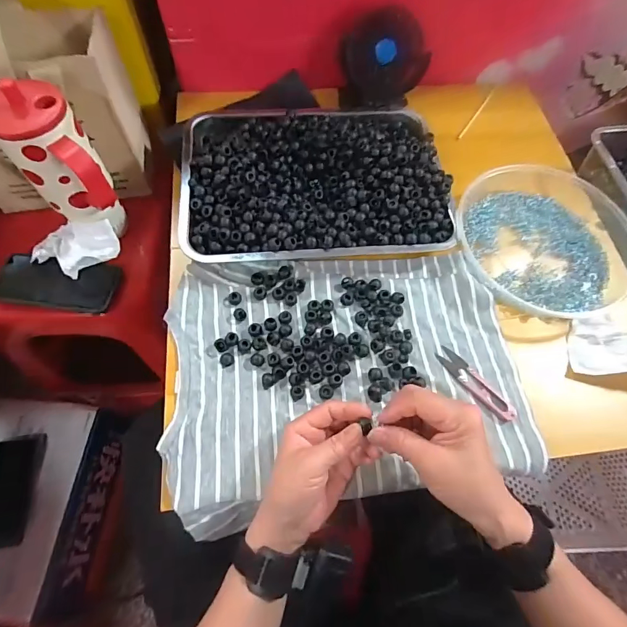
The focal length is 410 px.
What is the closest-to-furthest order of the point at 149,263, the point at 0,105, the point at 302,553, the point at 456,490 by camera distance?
1. the point at 456,490
2. the point at 302,553
3. the point at 0,105
4. the point at 149,263

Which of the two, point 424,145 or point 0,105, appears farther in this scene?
point 424,145

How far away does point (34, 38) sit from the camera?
0.491 meters

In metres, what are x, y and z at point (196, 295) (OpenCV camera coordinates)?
(-0.140, -0.022, 0.488)

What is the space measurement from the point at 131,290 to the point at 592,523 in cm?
104.1

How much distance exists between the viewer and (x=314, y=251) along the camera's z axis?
1.586 feet

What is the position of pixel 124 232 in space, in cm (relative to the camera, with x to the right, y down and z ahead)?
(-28.8, -12.4, 61.8)

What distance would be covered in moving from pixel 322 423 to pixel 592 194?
492 mm

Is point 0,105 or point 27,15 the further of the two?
point 27,15

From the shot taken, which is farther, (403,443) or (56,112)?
(56,112)

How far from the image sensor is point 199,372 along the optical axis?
17.83 inches

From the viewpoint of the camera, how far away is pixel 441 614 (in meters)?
0.385

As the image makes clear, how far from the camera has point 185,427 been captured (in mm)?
427

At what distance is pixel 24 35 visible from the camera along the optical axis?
48.1 centimetres

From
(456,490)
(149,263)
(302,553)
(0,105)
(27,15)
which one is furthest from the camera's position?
(149,263)

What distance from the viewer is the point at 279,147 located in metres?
0.530

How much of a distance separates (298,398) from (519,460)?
238 millimetres

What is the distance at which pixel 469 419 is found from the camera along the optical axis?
12.87 inches

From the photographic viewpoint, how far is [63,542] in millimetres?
694

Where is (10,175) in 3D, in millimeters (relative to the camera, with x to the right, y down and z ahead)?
(-432, -197, 576)

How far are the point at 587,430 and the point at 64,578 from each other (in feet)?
2.835

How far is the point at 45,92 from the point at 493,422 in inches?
23.61

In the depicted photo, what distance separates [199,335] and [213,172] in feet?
0.667
